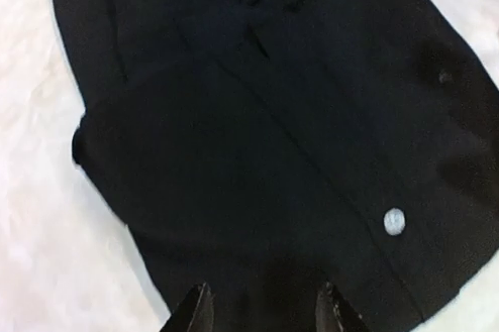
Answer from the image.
lateral correction for the white button at (394, 217):
Right
jaw tip to the black cloth at (280, 93) distance:
12.9 cm
gripper advance to level with the white button at (394, 217):
7.8 cm
